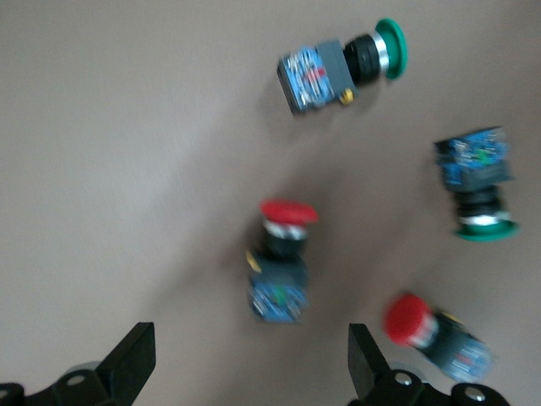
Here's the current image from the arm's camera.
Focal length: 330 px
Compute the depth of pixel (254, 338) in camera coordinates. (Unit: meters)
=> 0.250
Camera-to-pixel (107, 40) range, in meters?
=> 0.211
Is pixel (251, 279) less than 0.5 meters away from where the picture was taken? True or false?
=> true
